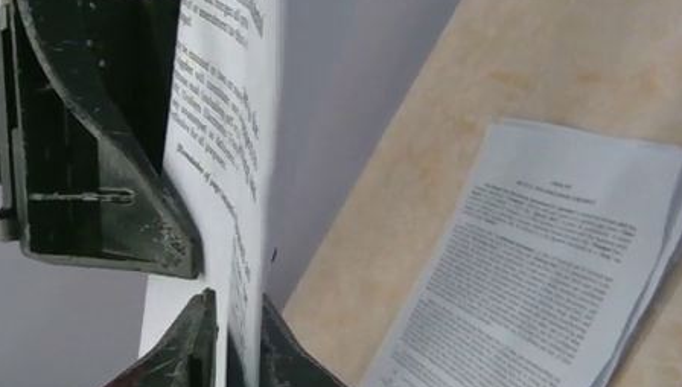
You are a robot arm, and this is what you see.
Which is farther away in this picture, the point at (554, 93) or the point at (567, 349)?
the point at (554, 93)
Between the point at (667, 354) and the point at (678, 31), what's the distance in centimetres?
22.0 cm
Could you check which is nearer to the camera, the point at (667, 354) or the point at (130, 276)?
the point at (667, 354)
